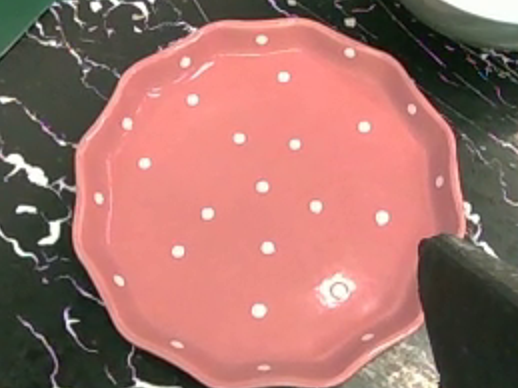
Question: how wide would u say the pink plate is
Tell me briefly.
Answer: Maybe 0.191 meters.

Question: Camera distance of the pink plate? Tell me briefly.
Answer: About 0.410 meters.

